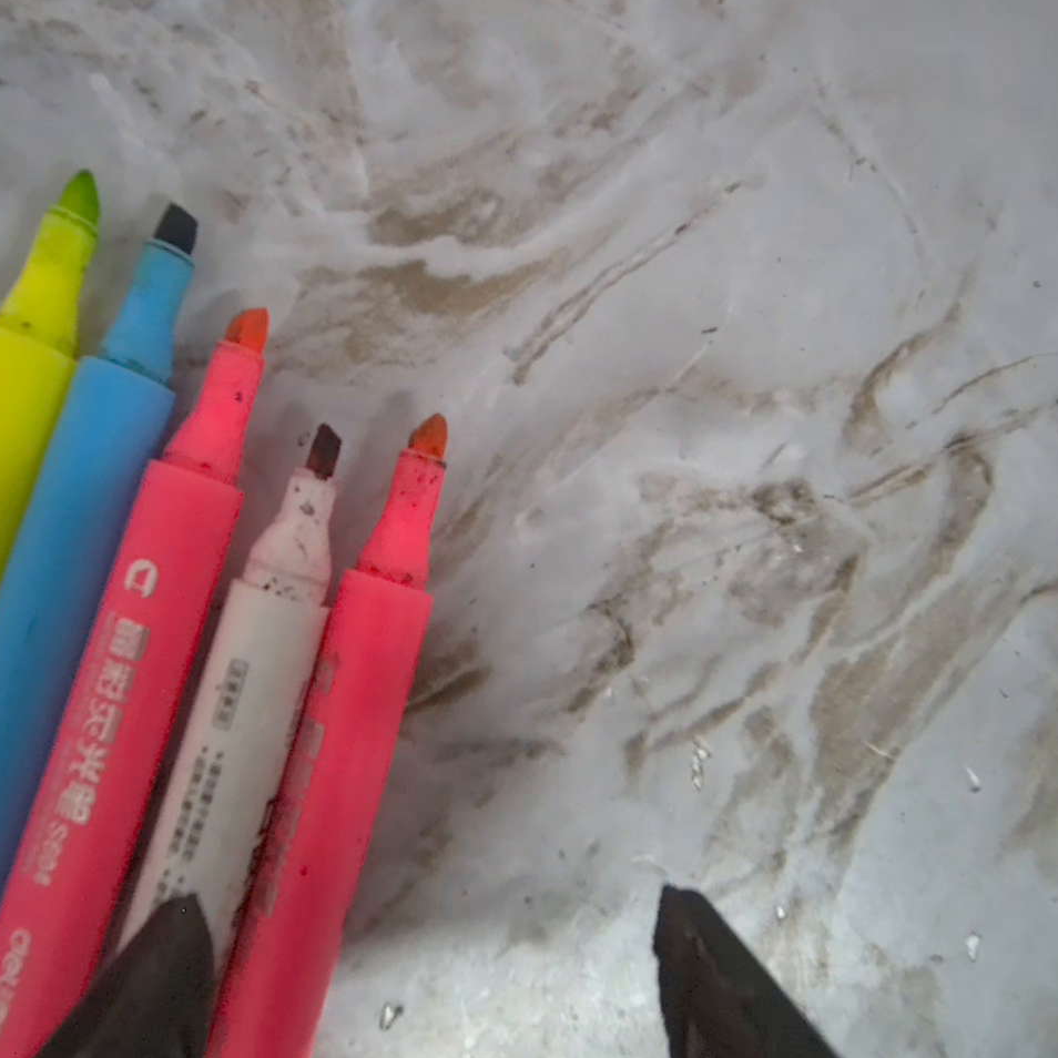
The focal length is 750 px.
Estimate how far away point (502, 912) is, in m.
0.125
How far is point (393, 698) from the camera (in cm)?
11.4
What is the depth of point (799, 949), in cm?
13.0
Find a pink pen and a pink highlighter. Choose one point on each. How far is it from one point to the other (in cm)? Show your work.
Pink pen: at (271, 998), depth ~ 10.5 cm
Pink highlighter: at (79, 832), depth ~ 10.7 cm
Difference across the image ~ 3.5 cm
Depth difference = 10.7 - 10.5 = 0.2 cm
Distance = sqrt(difference across the image**2 + depth difference**2) = sqrt(3.5**2 + 0.2**2) = 3.5 cm
